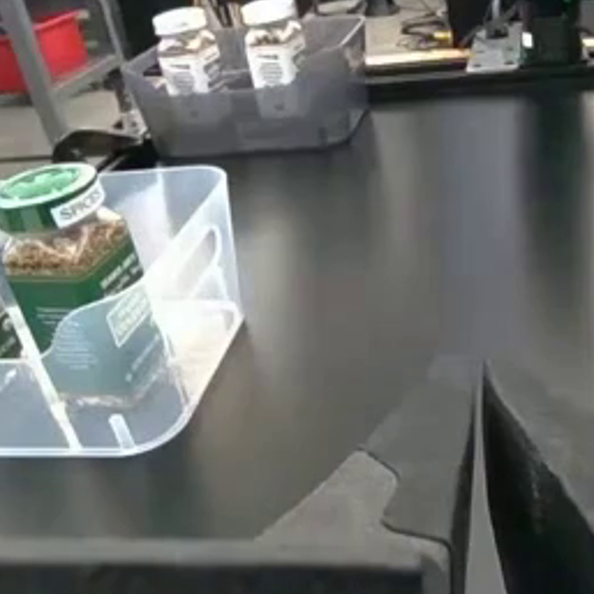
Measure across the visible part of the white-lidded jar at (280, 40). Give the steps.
Actual span ≈ 5.2 cm
Opposite edges: (245, 45), (304, 38)
Span in the image = √((304 − 245)² + (45 − 38)²) = 59 px
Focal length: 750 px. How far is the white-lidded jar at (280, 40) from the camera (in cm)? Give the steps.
Distance from the camera = focal length × actual span ÷ span in the image = 750 × 5.2 ÷ 59 = 66.1 cm
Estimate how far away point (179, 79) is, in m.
0.675
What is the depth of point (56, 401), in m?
0.310
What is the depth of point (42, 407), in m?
0.312
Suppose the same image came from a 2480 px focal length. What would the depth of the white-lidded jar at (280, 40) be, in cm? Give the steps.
Distance from the camera = focal length × actual span ÷ span in the image = 2480 × 5.2 ÷ 59 = 218.6 cm
